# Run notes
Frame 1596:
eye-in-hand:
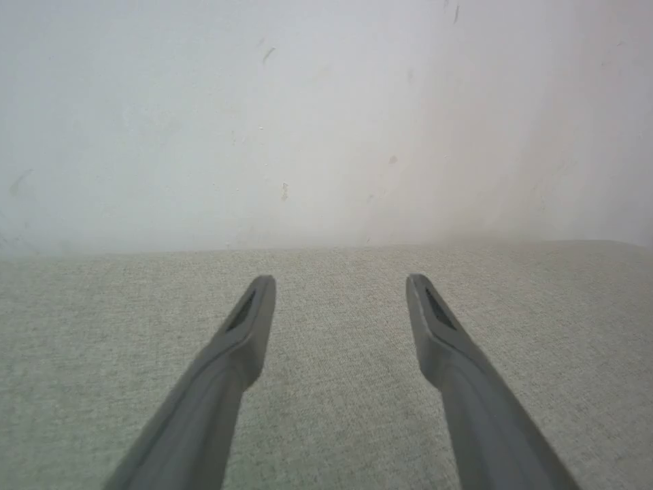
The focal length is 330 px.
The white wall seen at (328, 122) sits 14 in from the camera.
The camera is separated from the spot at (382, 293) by 9 in.
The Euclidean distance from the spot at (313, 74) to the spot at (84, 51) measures 7 in.
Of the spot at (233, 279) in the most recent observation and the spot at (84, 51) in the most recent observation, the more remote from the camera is the spot at (84, 51) in the most recent observation.
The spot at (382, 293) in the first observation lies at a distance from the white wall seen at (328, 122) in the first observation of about 8 in.
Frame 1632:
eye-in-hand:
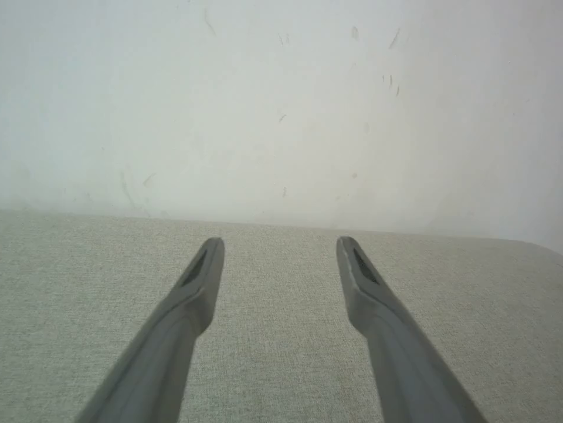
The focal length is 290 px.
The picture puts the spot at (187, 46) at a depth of 15 in.
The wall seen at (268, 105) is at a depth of 18 in.
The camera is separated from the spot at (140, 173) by 19 in.
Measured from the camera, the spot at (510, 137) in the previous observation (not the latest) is 17 in away.
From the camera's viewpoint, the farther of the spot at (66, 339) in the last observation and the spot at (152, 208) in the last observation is the spot at (152, 208) in the last observation.
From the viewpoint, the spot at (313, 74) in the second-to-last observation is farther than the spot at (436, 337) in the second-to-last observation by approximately 9 in.
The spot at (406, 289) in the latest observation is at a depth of 12 in.
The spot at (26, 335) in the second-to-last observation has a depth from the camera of 6 in.
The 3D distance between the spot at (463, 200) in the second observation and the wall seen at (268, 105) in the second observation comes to 18 in.
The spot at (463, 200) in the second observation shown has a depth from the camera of 24 in.
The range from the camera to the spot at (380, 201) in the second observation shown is 23 in.
